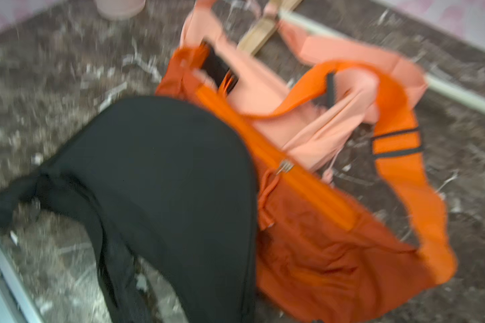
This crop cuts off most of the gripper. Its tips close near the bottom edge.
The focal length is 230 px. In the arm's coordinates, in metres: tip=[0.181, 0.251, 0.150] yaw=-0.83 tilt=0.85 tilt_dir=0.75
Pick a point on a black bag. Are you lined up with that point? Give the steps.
Black bag: pixel (164, 181)
Going straight down, the gripper lands at: (230, 301)
Gap right in the picture ≈ -0.065 m
Gap up in the picture ≈ 0.102 m
Picture right, in the arm's axes = (cos(yaw), sin(yaw)) = (cos(-0.83), sin(-0.83)) = (0.675, -0.738)
Picture up, in the arm's axes = (-sin(yaw), cos(yaw)) = (0.738, 0.675)
Move = gap right × picture right + gap up × picture up = -0.065 × (0.675, -0.738) + 0.102 × (0.738, 0.675) = (0.031, 0.117) m
New position = tip + move = (0.181, 0.251) + (0.031, 0.117) = (0.212, 0.368) m
Distance to move = √(0.031² + 0.117²) = 0.121 m
Lined up (within 0.02 m)? 0.121 ≥ 0.02, so no
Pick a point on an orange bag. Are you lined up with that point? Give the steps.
Orange bag: pixel (321, 247)
Going straight down, the gripper lands at: (230, 301)
Gap right in the picture ≈ 0.075 m
Gap up in the picture ≈ 0.041 m
Picture right, in the arm's axes = (cos(yaw), sin(yaw)) = (cos(-0.83), sin(-0.83)) = (0.675, -0.738)
Picture up, in the arm's axes = (-sin(yaw), cos(yaw)) = (0.738, 0.675)
Move = gap right × picture right + gap up × picture up = 0.075 × (0.675, -0.738) + 0.041 × (0.738, 0.675) = (0.081, -0.028) m
New position = tip + move = (0.181, 0.251) + (0.081, -0.028) = (0.262, 0.223) m
Distance to move = √(0.081² + (-0.028)²) = 0.086 m
Lined up (within 0.02 m)? 0.086 ≥ 0.02, so no
